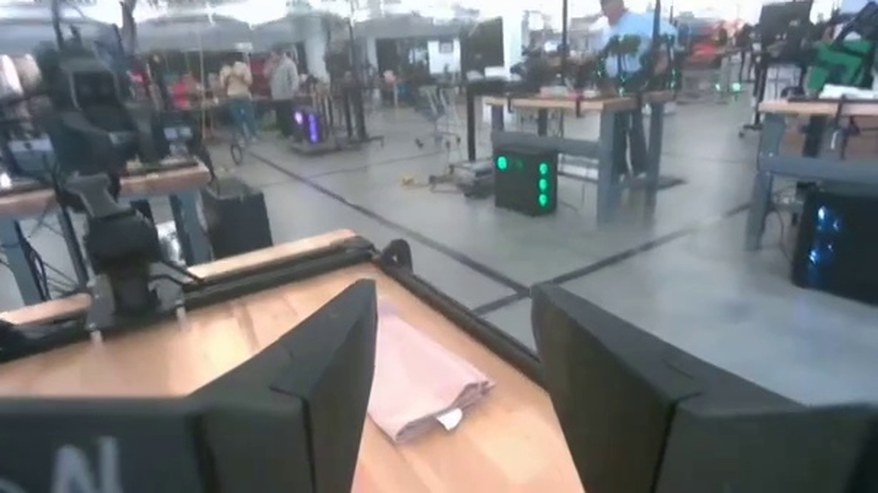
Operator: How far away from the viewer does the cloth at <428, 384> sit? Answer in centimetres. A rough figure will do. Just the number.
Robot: 47
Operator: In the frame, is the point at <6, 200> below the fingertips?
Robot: no
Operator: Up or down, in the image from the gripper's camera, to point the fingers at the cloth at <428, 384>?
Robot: down
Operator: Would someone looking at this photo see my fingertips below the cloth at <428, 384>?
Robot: no
